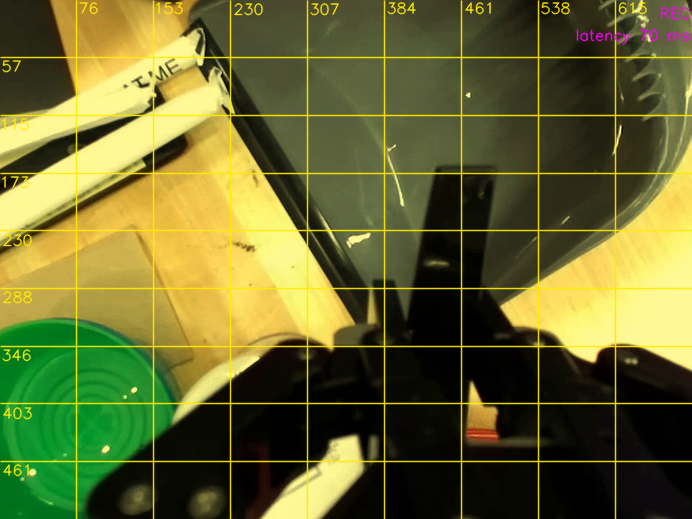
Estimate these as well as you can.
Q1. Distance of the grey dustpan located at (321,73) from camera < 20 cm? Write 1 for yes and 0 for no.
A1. 0

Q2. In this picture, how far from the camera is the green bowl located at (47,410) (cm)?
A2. 28.2

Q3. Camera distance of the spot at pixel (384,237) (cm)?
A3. 29.5

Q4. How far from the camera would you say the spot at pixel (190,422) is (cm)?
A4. 9.5

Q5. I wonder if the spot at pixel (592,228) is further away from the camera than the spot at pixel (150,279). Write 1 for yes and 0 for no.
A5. 0

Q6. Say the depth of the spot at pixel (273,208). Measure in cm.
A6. 30.4

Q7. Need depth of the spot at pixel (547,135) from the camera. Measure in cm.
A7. 30.0

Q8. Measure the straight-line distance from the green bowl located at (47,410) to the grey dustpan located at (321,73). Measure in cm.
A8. 23.8

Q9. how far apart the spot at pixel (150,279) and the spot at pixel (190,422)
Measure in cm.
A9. 22.0

